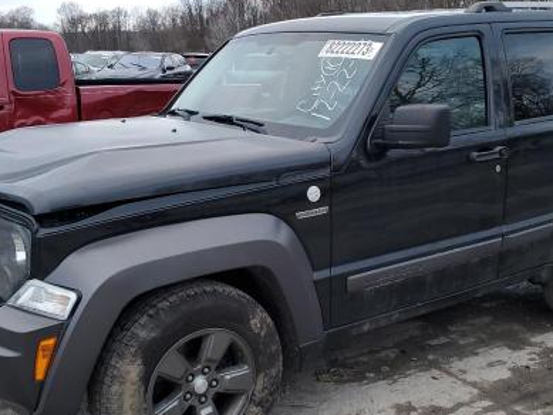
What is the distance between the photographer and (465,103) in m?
4.02

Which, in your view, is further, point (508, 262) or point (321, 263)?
point (508, 262)

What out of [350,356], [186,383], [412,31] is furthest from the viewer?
[350,356]

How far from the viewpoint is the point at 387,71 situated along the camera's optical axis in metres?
3.65

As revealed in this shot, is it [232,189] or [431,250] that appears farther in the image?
[431,250]

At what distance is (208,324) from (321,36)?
6.01ft

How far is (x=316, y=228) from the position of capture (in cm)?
341

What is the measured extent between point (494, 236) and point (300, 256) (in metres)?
1.41

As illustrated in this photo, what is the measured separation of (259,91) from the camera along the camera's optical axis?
13.5 ft

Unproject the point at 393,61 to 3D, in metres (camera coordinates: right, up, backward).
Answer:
(0.58, 0.72, -3.68)

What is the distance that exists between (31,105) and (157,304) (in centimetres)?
553

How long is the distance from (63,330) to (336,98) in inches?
69.2

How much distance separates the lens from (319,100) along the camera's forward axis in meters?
3.75

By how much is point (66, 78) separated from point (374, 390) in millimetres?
5528

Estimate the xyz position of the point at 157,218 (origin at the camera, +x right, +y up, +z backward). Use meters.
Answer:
(-0.48, -0.04, -2.98)

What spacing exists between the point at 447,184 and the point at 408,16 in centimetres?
93

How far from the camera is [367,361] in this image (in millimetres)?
4420

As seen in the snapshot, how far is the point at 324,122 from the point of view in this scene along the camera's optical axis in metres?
3.61

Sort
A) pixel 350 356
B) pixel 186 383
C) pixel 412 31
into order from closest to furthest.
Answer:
pixel 186 383, pixel 412 31, pixel 350 356

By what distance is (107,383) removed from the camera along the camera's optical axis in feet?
9.53

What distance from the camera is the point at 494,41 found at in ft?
13.7

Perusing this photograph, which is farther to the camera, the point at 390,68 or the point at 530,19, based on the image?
the point at 530,19

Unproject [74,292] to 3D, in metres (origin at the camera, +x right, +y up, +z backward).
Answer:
(-0.75, -0.32, -2.76)
